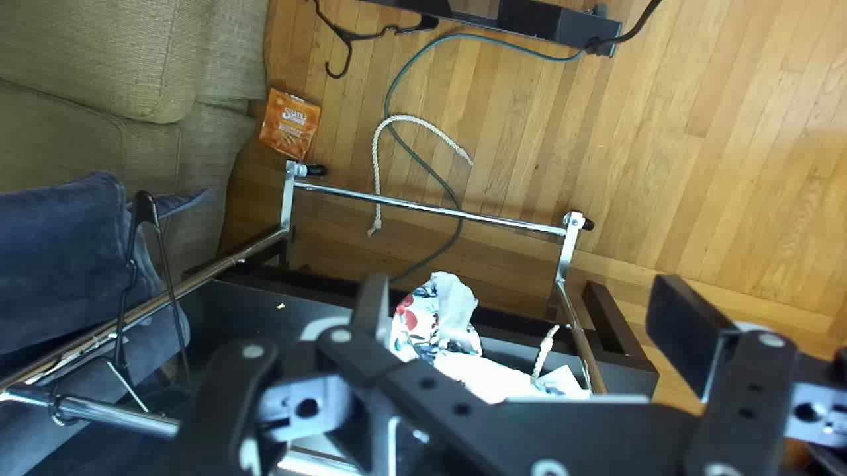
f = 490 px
- The couch located at (x=99, y=59) or the orange packet located at (x=289, y=124), farther from camera?
- the orange packet
- Give me the width of the orange packet located at (x=289, y=124), please.
- approx. 14.3 centimetres
